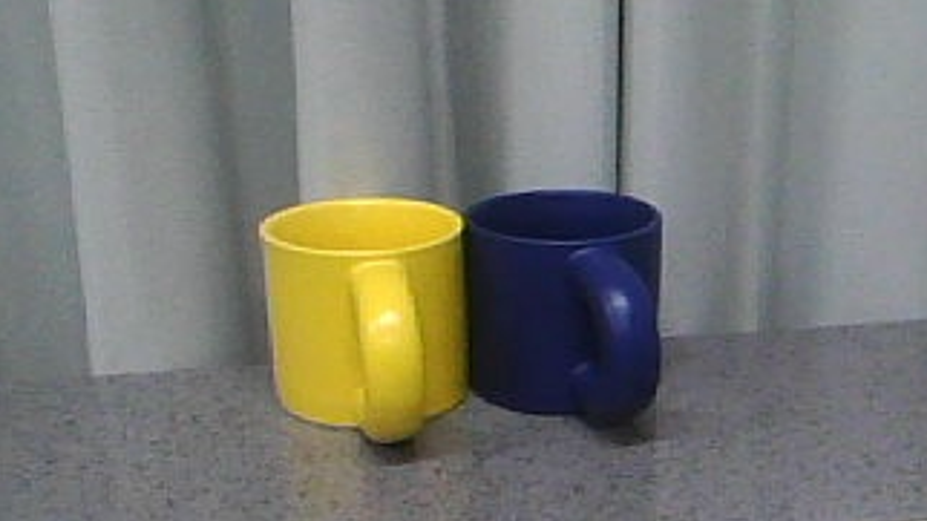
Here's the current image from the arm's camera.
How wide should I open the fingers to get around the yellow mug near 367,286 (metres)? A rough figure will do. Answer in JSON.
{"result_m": 0.08}

